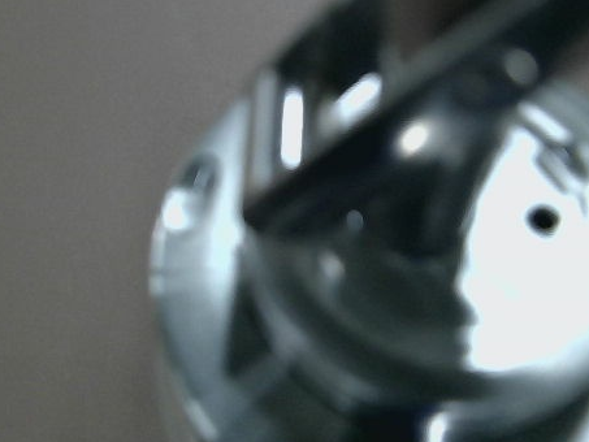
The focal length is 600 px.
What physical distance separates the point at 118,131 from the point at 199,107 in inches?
1.45

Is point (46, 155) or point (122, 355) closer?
point (122, 355)

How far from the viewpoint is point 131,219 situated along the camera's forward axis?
0.243 m

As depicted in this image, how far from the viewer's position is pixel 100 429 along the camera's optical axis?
204 millimetres

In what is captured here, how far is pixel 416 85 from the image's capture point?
12.6cm

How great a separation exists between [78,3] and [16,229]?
129 mm

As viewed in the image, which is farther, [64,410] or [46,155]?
[46,155]

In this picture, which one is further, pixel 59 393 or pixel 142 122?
pixel 142 122

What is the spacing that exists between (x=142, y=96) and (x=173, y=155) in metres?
0.036

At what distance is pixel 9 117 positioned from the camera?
10.47 inches

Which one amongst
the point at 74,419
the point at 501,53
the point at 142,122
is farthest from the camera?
the point at 142,122

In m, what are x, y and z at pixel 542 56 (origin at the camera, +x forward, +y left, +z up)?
(0.106, -0.044, 0.029)

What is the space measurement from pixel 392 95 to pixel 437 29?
0.068 ft

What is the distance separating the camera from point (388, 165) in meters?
0.151

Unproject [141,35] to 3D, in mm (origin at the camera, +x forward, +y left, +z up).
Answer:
(291, 75, 90)

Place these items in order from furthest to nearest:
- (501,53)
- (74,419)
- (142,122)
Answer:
(142,122) → (74,419) → (501,53)

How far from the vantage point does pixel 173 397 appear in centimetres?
21.0

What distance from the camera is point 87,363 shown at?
8.45 inches

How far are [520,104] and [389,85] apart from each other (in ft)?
0.093

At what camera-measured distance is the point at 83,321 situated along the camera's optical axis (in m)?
0.222

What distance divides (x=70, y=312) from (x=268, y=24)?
0.542 feet

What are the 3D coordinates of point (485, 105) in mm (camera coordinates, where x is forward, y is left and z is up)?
(127, -41, 24)

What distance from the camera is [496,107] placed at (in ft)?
0.416
